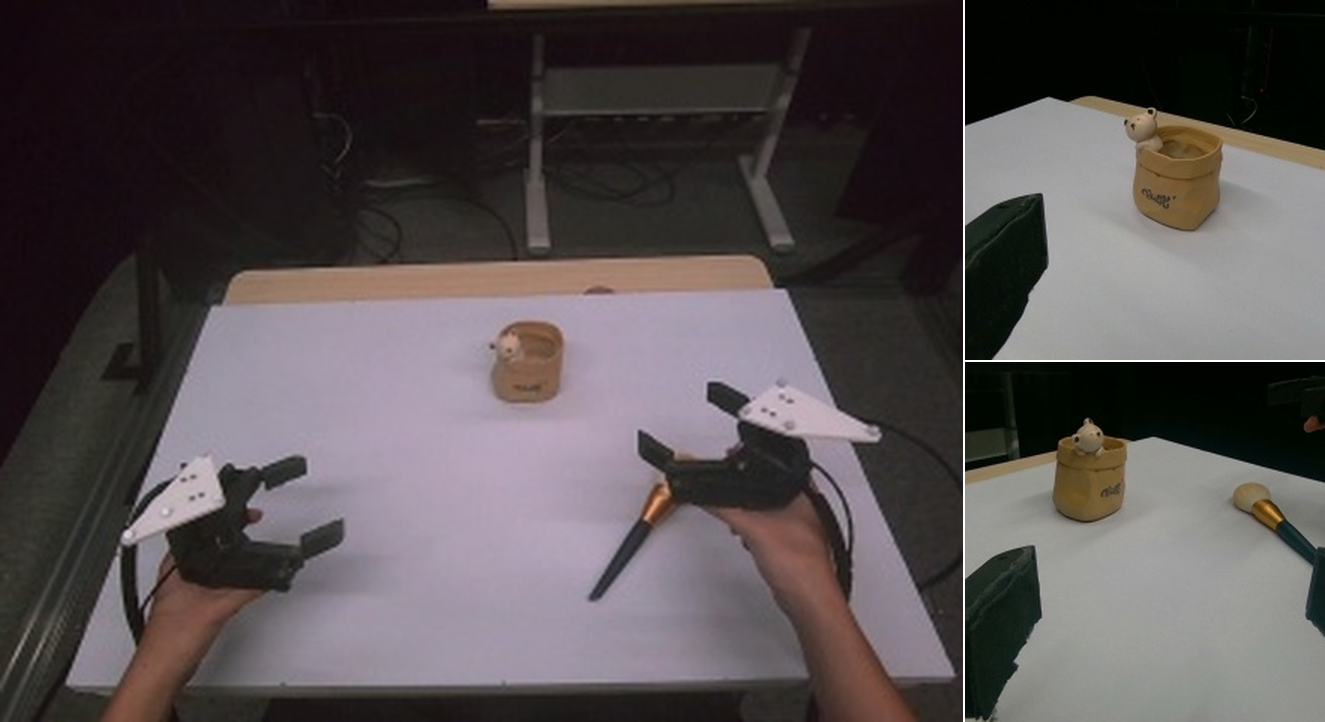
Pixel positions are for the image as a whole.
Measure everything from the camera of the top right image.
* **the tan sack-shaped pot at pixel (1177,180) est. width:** 8 centimeters
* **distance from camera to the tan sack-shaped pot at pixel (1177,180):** 28 centimeters
